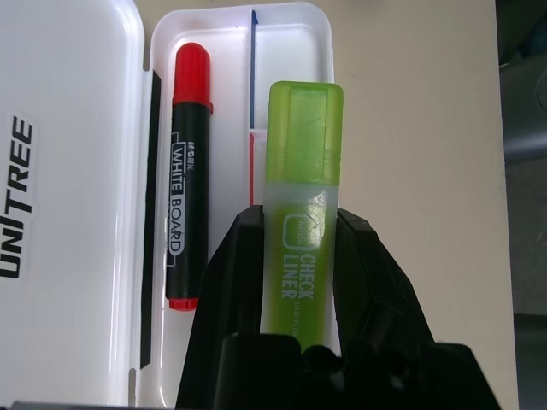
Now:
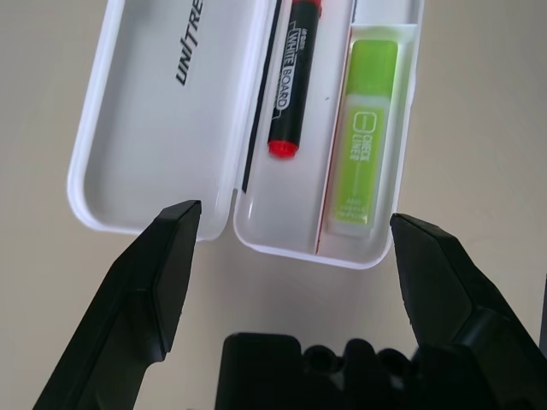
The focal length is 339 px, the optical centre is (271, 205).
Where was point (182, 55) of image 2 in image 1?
[5, 239]
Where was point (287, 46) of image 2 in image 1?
[173, 166]
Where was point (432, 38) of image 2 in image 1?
[347, 136]
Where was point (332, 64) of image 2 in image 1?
[234, 181]
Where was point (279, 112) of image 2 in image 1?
[174, 258]
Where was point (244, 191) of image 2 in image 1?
[146, 366]
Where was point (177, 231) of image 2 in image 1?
on the gripper
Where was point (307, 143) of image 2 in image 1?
hidden
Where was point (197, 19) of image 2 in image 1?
[24, 174]
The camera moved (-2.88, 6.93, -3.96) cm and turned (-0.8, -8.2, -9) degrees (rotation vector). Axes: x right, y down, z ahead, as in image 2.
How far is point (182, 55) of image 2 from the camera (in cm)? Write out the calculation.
Same point in image 1: (5, 239)
Lens distortion: small
Without the rotation = (5, 239) rotated by (0.8, 8.2, 9) degrees = (74, 197)
Disparity in y = 197 - 55 = 142 px
Pixels from centre = 197 - 205 = -8 px
Depth = (focal length * move down - pixels from centre * move ahead) / disparity = (339 * 6.93 - (-8) * (-3.96)) / 142 = (2349.27 - 31.68) / 142 = 2317.59 / 142 = 16.3 cm
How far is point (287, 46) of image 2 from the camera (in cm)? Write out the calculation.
Same point in image 1: (173, 166)
Lens distortion: small
Without the rotation = (173, 166) rotated by (0.8, 8.2, 9) degrees = (231, 152)
Disparity in y = 152 - 46 = 106 px
Pixels from centre = 152 - 205 = -53 px
Depth = (focal length * move down - pixels from centre * move ahead) / disparity = (339 * 6.93 - (-53) * (-3.96)) / 106 = (2349.27 - 209.88) / 106 = 2139.39 / 106 = 20.2 cm
